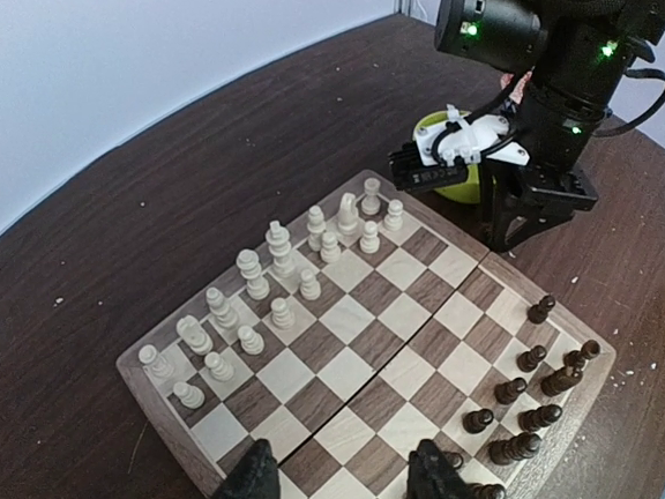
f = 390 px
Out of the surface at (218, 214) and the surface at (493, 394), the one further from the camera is the surface at (218, 214).
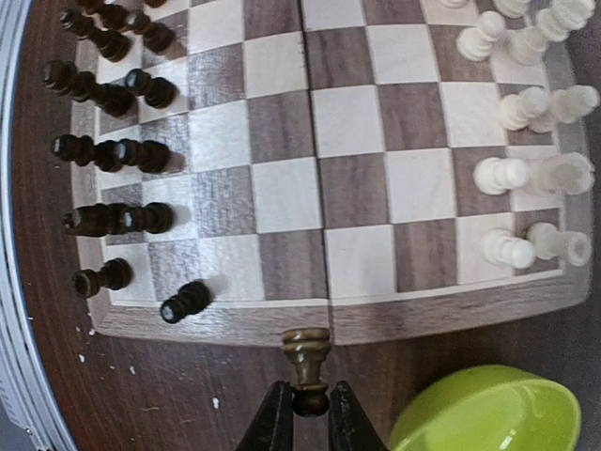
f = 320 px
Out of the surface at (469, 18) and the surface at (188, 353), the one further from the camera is the surface at (188, 353).
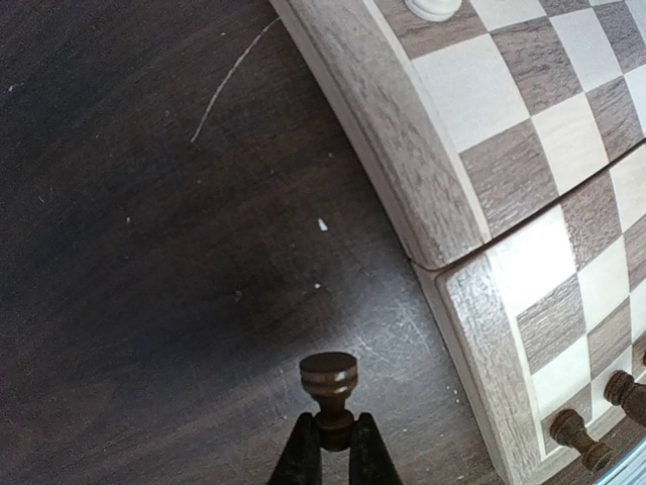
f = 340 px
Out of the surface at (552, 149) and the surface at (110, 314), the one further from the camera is the surface at (110, 314).
